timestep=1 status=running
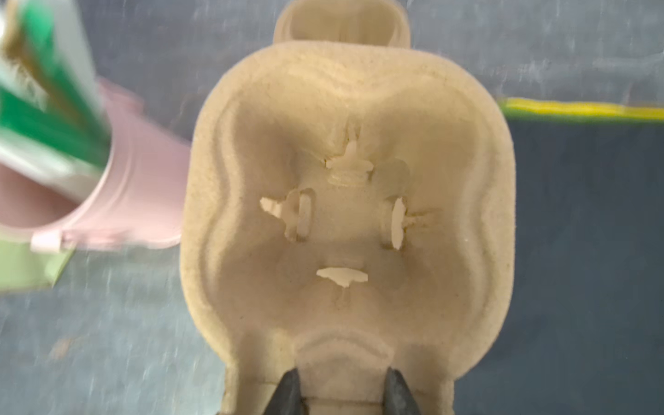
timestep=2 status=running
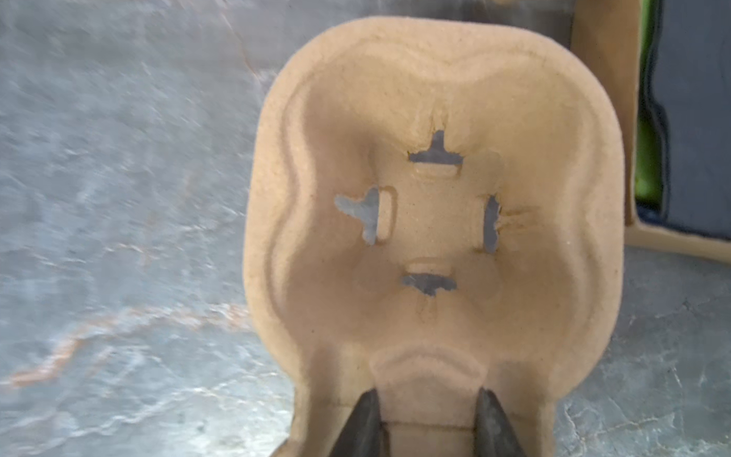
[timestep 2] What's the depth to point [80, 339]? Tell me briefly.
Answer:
Roughly 0.178 m.
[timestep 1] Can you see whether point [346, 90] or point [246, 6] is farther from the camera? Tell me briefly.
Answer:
Point [246, 6], by depth.
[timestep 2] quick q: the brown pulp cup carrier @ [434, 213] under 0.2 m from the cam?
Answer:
yep
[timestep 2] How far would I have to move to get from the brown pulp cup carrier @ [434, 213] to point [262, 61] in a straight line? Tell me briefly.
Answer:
Close to 0.105 m.
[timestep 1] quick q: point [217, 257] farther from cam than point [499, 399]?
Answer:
nope
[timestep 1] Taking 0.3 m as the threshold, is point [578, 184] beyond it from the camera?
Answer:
nope
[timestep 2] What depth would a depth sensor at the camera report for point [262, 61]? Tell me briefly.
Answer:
Somewhere near 0.170 m.
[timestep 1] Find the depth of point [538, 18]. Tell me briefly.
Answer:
Its depth is about 0.279 m.
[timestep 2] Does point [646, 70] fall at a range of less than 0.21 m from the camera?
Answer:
yep
